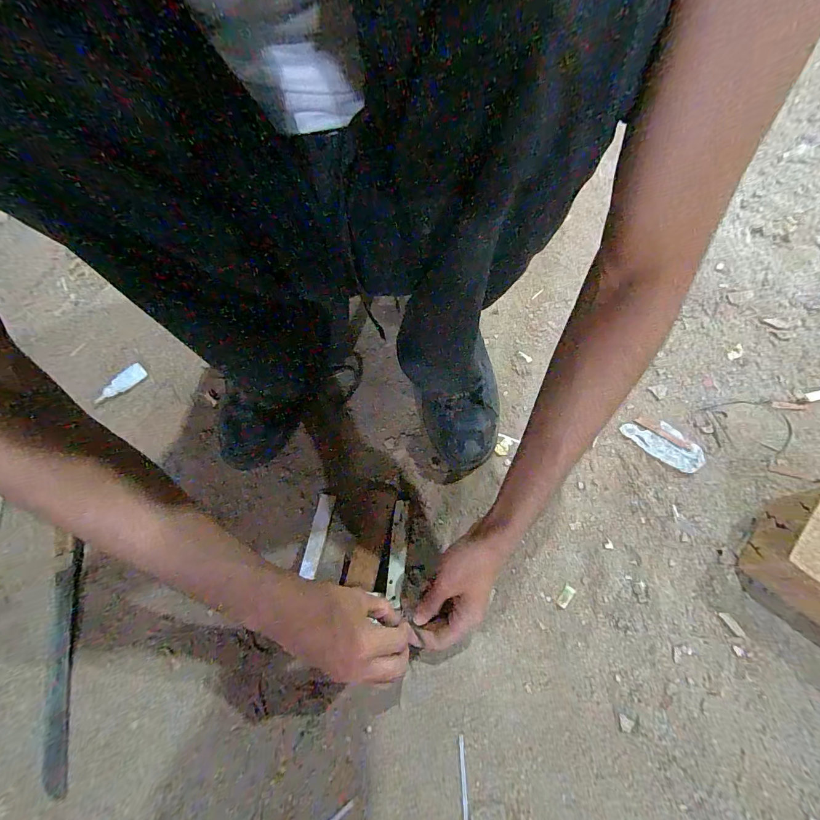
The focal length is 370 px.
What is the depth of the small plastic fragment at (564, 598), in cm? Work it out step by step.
Opposite edges: (572, 586), (559, 608)
Physical span ≈ 2.9 cm
Apparent span = √((572 − 559)² + (608 − 586)²) = 26 px
Depth = focal length × physical span / apparent span = 370 × 2.9 / 26 = 41.3 cm
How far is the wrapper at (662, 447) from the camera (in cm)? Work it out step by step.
Opposite edges: (632, 421), (700, 469)
Physical span ≈ 11.3 cm
Apparent span = √((700 − 632)² + (469 − 421)²) = 83 px
Depth = focal length × physical span / apparent span = 370 × 11.3 / 83 = 50.4 cm
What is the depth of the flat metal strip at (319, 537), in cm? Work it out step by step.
Opposite edges: (329, 494), (306, 579)
Physical span ≈ 10.9 cm
Apparent span = √((329 − 306)² + (579 − 494)²) = 88 px
Depth = focal length × physical span / apparent span = 370 × 10.9 / 88 = 45.8 cm
